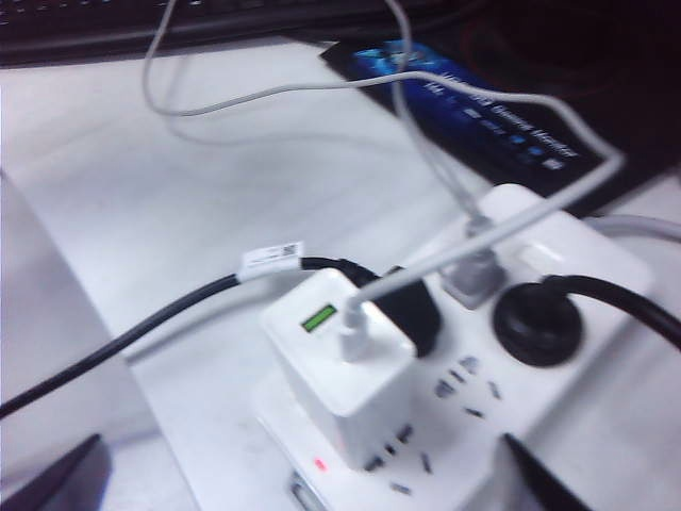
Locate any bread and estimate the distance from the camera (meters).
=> This photo doesn't show any bread.
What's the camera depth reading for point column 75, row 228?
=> 0.319m
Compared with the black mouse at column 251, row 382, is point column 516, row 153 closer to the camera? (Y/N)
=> I can't see the black mouse here.
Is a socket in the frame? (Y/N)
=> Y
